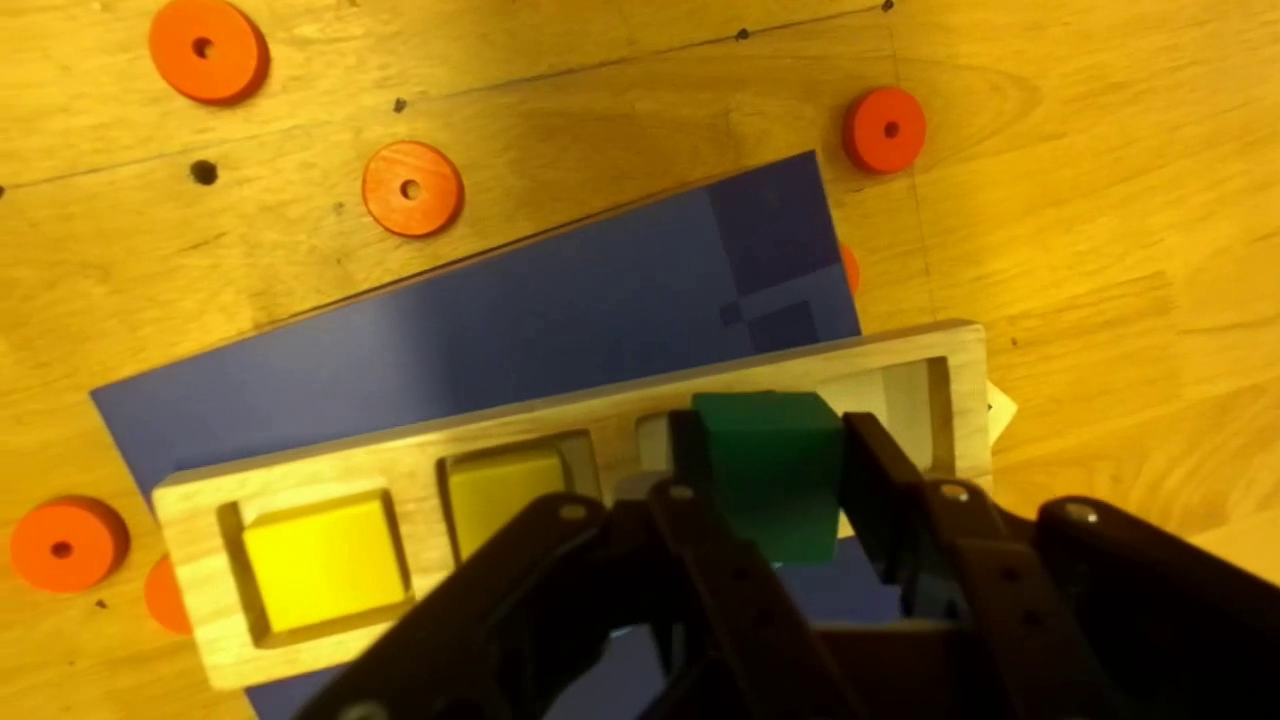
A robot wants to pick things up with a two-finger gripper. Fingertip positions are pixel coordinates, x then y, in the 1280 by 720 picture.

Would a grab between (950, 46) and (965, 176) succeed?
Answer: No

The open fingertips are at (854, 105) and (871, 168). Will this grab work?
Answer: No

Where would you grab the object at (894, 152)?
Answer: [[868, 65], [890, 197]]

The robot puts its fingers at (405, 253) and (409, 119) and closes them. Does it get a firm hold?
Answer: Yes

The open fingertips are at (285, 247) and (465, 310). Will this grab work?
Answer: No

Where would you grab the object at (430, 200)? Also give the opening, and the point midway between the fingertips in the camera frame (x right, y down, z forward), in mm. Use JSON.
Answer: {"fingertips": [[375, 252], [448, 125]], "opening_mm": 58, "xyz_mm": [-92, -69, 291]}

